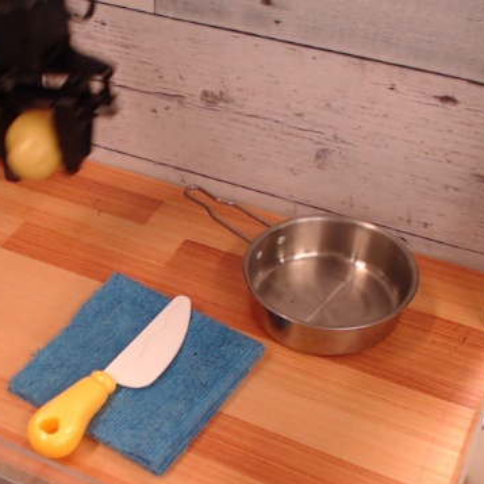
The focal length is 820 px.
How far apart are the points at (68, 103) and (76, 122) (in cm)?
1.2
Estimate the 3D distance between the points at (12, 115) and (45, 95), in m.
0.039
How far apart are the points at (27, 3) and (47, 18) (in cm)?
2.2
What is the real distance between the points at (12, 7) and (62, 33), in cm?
4.3
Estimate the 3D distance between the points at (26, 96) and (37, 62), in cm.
3.0
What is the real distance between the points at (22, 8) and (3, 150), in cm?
9.5
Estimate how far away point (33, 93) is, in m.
0.465
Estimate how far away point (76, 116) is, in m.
0.455
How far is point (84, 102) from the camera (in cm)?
45.8
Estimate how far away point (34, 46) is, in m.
0.434
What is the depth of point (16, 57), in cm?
44.3
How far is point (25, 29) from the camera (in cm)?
42.8
